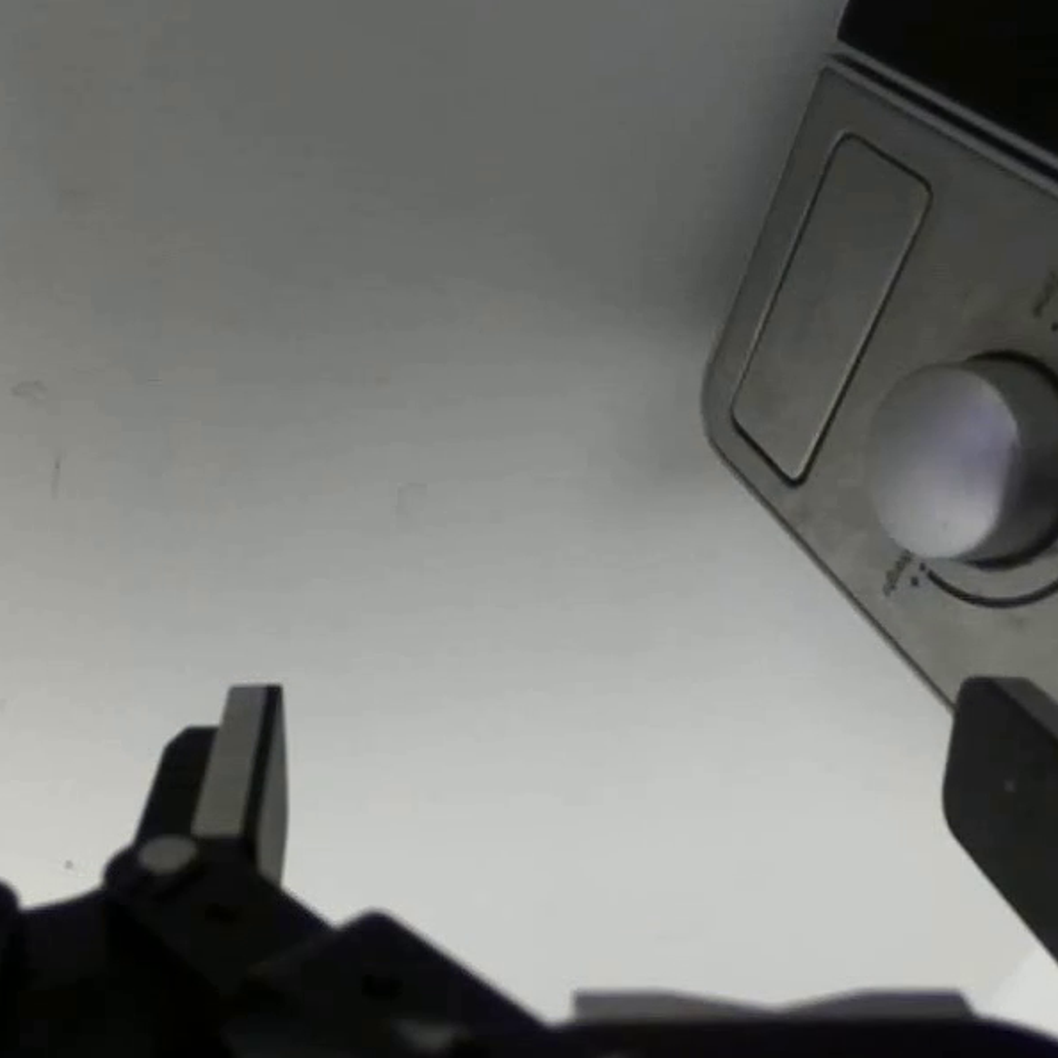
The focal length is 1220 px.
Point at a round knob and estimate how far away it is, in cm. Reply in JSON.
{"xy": [971, 446], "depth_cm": 17.9}
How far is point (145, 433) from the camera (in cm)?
24.2
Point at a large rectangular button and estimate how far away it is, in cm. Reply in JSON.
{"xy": [868, 205], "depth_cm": 21.1}
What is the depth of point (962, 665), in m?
0.197
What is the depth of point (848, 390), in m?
0.218
